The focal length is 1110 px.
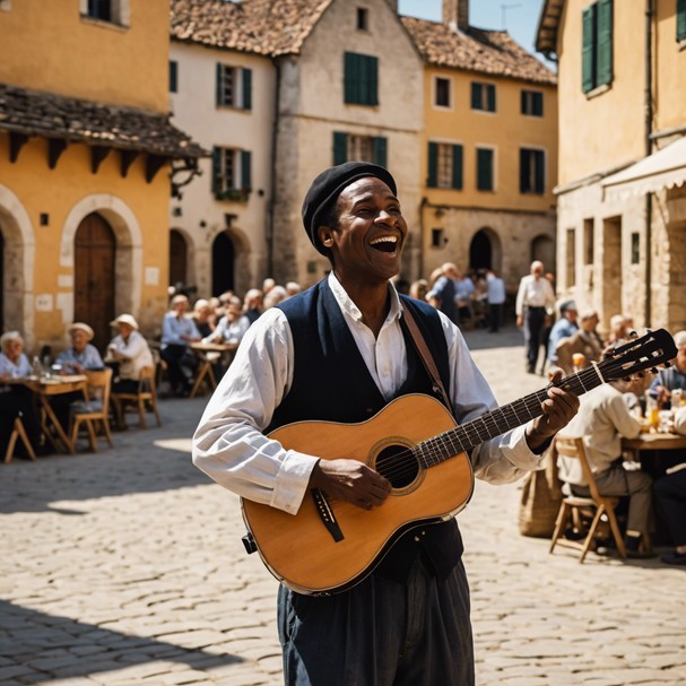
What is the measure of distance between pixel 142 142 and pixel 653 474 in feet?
39.5

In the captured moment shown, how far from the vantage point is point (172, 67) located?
1253 inches

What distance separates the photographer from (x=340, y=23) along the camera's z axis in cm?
3514

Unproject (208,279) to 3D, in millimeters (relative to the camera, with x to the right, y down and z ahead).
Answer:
(-3974, -1868, 32779)

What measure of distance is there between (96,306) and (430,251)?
20.7 m

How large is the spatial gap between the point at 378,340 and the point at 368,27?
34.5 m

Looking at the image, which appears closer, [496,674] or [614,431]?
[496,674]

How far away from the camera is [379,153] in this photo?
3650 centimetres

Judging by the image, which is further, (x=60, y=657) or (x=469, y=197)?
(x=469, y=197)

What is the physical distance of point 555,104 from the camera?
4234 centimetres

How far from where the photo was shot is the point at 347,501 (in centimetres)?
285

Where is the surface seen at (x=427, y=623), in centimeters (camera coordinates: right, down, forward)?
(22, 73, 289)

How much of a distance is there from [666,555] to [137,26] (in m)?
14.6

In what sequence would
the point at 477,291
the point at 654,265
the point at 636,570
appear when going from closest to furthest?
the point at 636,570 < the point at 654,265 < the point at 477,291

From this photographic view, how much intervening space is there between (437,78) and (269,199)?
28.3 feet

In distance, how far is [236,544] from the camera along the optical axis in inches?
342

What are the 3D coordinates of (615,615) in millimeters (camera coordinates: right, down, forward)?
(1632, 1632, 6636)

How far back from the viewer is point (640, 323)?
60.4ft

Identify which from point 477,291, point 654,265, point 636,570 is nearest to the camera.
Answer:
point 636,570

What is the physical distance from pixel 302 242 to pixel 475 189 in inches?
359

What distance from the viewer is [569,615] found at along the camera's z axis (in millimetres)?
6628

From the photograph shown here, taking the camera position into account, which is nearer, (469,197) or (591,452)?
(591,452)

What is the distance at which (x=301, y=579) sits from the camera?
9.27 ft
